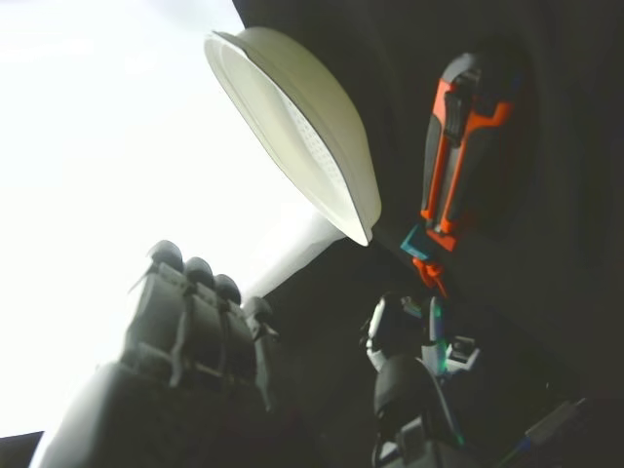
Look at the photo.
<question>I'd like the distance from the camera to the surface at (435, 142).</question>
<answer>Looks like 0.180 metres.</answer>
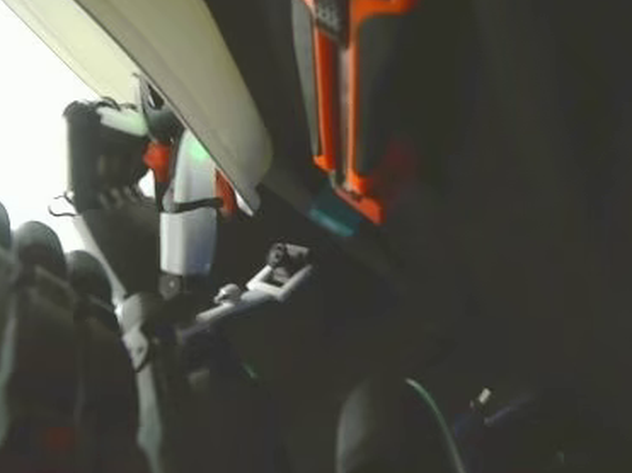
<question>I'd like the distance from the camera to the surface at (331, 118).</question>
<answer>Looks like 0.204 metres.</answer>
